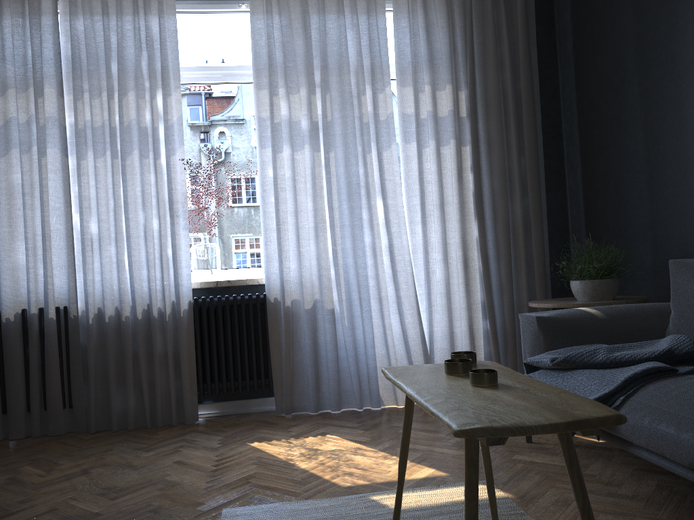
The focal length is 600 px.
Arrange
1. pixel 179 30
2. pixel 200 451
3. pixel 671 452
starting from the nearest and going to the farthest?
pixel 671 452, pixel 200 451, pixel 179 30

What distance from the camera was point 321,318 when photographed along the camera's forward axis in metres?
3.67

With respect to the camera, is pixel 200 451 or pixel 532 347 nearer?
pixel 532 347

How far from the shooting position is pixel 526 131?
151 inches

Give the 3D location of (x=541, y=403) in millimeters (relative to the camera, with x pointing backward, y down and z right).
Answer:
(-1149, 257, 373)

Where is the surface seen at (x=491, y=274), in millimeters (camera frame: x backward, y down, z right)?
(-3779, 31, 910)

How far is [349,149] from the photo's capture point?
3.67 metres

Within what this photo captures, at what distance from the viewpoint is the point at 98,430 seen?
3.52 meters

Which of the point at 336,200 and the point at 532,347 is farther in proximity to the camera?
the point at 336,200

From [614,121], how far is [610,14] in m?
0.61

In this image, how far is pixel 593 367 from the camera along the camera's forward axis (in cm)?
224

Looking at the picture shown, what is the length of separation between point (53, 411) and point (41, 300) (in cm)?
64

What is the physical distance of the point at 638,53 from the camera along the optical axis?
10.6 ft

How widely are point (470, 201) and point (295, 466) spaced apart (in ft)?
6.51

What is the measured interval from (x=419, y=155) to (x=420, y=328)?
108cm

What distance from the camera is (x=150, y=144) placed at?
3.56 meters

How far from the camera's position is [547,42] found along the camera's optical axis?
4082 mm

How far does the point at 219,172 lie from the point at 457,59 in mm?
1694

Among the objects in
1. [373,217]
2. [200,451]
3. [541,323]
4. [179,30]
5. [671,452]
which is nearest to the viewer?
[671,452]

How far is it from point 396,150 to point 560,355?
1783mm

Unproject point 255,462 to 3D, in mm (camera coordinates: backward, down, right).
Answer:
(-2708, 871, -414)

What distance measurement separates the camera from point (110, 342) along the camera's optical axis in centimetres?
347

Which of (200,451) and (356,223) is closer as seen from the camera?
(200,451)
